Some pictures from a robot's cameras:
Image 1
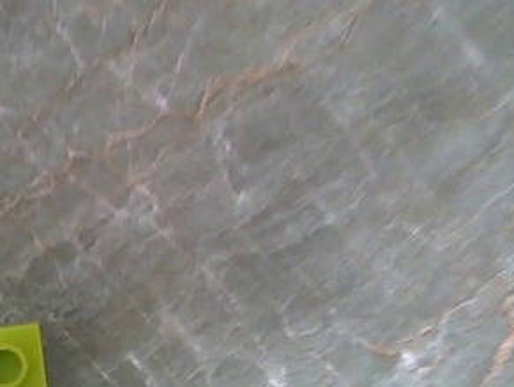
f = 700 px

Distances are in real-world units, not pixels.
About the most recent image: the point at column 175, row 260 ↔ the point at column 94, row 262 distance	0.020 m
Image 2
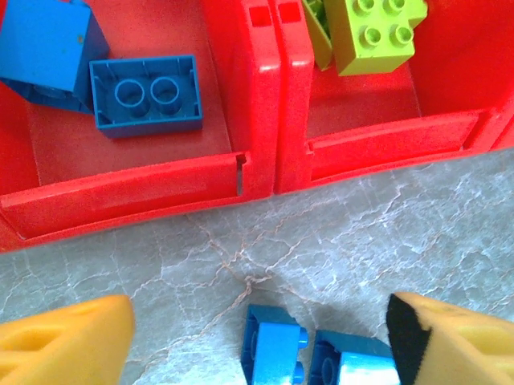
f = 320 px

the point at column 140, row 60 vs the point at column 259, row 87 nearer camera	The point at column 259, row 87
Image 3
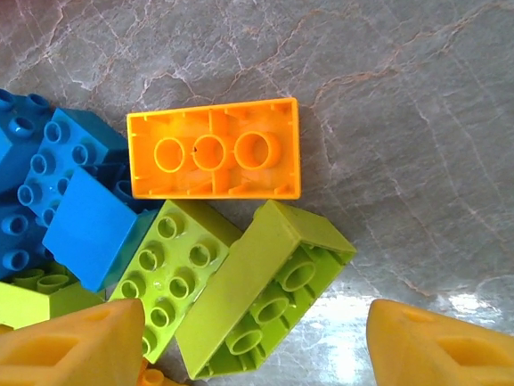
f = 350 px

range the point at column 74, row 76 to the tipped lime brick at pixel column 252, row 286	0.131 m
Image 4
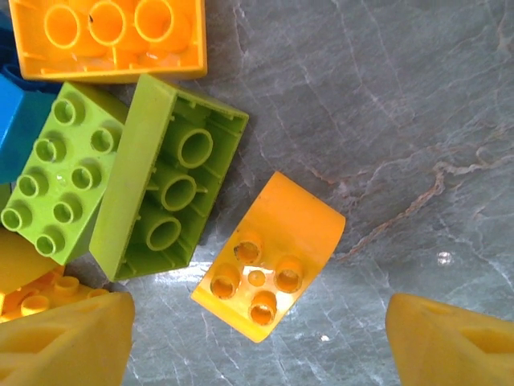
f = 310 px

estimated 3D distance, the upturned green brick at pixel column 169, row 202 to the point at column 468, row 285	0.112 m
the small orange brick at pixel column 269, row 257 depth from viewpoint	0.106 m
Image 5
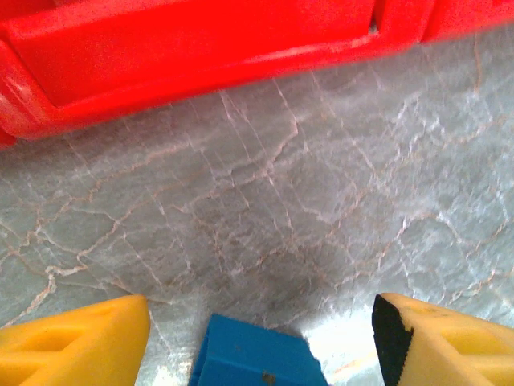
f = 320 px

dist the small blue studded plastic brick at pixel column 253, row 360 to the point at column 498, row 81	0.143 m
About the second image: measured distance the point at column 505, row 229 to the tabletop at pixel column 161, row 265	0.216 m
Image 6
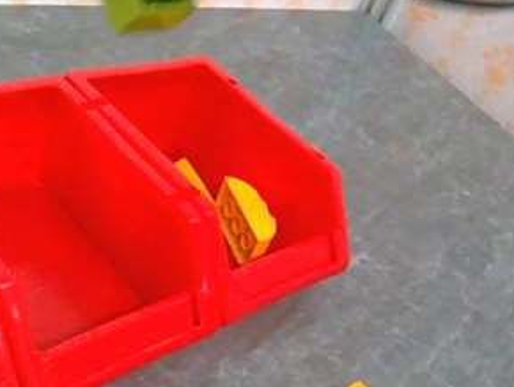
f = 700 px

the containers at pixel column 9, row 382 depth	0.295 m
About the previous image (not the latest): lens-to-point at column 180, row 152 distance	0.118 m
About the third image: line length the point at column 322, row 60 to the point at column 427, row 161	0.051 m
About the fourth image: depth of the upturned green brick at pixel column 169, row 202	0.105 m
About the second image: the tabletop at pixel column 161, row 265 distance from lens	0.164 m
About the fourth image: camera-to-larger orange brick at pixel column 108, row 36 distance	0.099 m
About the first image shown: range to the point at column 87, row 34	0.172 m
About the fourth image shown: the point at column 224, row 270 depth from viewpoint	0.108 m
